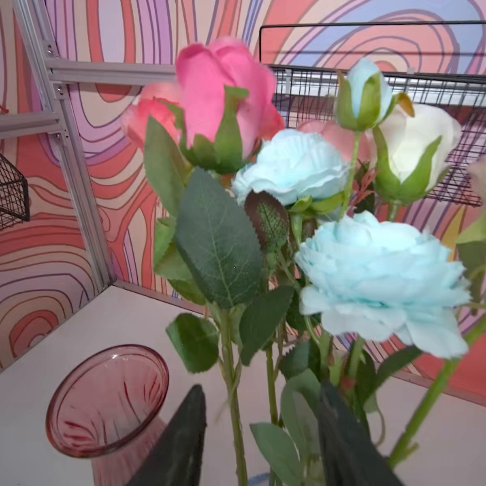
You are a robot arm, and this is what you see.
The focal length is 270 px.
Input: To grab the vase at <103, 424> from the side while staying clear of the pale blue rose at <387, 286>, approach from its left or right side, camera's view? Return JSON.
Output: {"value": "left"}
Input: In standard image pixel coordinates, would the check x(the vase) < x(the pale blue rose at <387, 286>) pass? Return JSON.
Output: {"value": "yes"}
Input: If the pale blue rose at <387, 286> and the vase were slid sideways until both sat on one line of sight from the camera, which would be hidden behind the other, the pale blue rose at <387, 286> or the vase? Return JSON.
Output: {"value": "the vase"}
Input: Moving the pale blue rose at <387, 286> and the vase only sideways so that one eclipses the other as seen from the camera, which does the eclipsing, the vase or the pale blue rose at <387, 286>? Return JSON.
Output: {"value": "the pale blue rose"}
